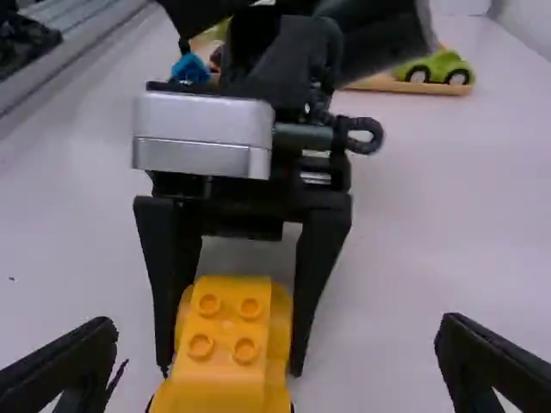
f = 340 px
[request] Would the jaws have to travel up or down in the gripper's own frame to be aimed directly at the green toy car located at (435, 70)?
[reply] up
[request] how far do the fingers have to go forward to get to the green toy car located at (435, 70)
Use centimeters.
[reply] 37.5 cm
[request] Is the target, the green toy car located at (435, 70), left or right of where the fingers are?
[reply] right
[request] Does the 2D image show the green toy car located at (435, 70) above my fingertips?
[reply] yes
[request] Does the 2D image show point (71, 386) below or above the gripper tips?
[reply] below
